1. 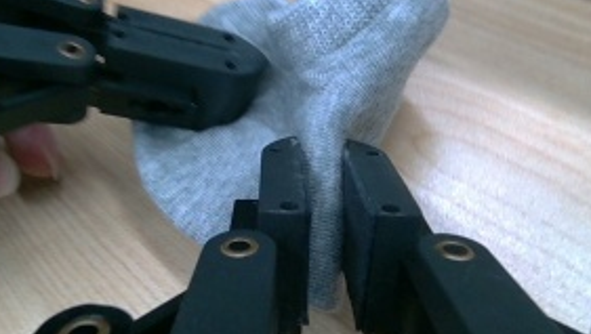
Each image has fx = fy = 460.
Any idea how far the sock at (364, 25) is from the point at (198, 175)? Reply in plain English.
Close to 4.7 centimeters.
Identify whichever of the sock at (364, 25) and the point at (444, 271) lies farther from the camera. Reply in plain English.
The sock at (364, 25) is the more distant one.
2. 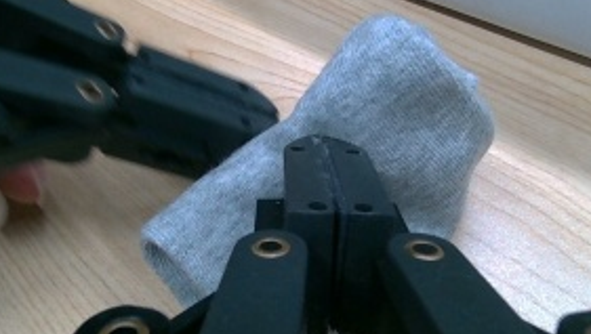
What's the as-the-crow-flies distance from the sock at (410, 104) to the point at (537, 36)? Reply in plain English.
9.8 centimeters
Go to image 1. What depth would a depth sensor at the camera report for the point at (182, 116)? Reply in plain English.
Estimated at 10.3 centimeters.
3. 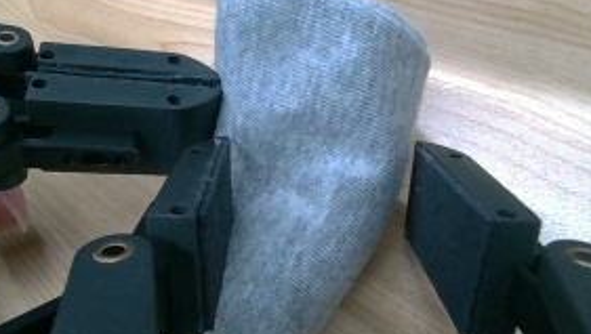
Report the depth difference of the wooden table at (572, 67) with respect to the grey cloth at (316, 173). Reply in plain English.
About 3.3 centimeters.
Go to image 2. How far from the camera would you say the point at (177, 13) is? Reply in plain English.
Approximately 19.7 centimeters.
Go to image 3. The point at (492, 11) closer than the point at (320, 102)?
No
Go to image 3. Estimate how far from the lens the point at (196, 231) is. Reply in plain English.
6.4 centimeters from the camera.
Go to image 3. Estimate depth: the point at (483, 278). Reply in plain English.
6.7 centimeters from the camera.
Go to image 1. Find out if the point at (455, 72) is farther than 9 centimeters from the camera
Yes
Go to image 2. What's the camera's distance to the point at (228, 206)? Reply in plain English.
The depth is 8.5 centimeters.
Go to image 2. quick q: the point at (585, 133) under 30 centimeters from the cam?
Yes
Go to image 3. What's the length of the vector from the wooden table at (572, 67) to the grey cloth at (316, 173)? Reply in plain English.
Close to 8.0 centimeters.
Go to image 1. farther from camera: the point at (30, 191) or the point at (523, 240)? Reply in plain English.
That's the point at (30, 191).
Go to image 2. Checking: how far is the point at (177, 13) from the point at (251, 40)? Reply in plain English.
I get 4.2 centimeters.
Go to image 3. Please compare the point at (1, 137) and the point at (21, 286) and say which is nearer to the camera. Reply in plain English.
It looks like the point at (1, 137) is nearer.
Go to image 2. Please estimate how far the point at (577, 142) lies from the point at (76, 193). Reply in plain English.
roughly 15.3 centimeters
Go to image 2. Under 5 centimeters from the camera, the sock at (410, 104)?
No
